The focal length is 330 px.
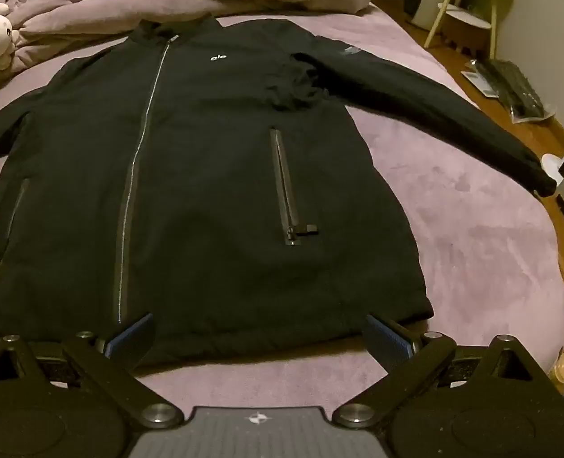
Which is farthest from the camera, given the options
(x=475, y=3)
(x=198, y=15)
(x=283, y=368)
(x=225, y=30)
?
(x=475, y=3)

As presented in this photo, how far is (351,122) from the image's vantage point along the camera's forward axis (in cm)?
43.2

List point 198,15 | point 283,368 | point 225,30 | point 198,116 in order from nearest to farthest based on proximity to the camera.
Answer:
point 283,368, point 198,116, point 225,30, point 198,15

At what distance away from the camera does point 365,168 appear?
1.259 ft

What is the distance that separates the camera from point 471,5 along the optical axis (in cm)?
155.4

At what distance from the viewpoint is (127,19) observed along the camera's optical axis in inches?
25.93

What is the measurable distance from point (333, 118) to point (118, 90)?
1.222ft

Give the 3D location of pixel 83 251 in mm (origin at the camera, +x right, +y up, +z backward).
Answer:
(-212, -23, -311)

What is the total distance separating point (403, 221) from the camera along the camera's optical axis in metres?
0.35

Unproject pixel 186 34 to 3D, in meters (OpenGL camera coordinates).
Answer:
(-0.201, 0.430, -0.618)

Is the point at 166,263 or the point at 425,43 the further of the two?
the point at 425,43

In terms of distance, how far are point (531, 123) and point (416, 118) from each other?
1574 mm

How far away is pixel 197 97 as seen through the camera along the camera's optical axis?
46.9 cm

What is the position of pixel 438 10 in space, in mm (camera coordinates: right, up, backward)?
(1081, 1472, -1707)

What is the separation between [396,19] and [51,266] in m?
2.54

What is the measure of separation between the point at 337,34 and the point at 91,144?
1.845ft

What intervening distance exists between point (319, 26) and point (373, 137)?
16.55 inches

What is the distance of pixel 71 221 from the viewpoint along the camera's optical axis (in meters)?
0.33

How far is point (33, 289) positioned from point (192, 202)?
20.2 cm

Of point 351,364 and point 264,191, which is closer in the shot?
point 351,364

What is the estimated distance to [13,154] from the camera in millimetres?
382

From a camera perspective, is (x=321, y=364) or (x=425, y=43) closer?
(x=321, y=364)

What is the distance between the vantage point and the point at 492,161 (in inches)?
16.90
